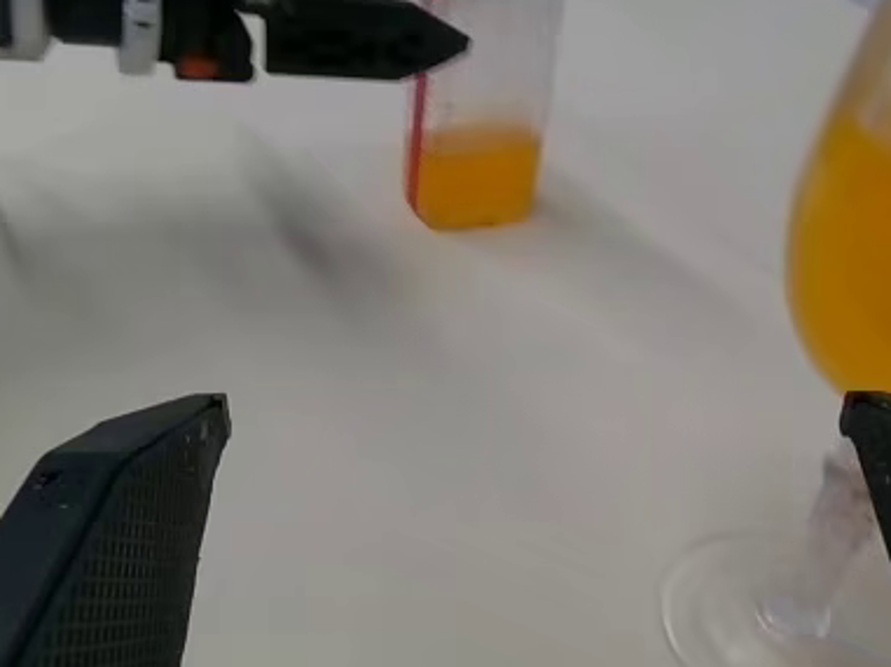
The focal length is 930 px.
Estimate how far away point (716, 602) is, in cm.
26.9
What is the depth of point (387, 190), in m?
0.453
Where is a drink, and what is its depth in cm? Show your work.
Location: (473, 172)
Edge pixels: (408, 175), (536, 175)
Apparent size = 536 - 408 = 128 px
True size ≈ 6.0 cm
Distance from the camera = focal length · true size / apparent size = 930 · 6.0 / 128 = 43.6 cm
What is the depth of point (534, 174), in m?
0.426
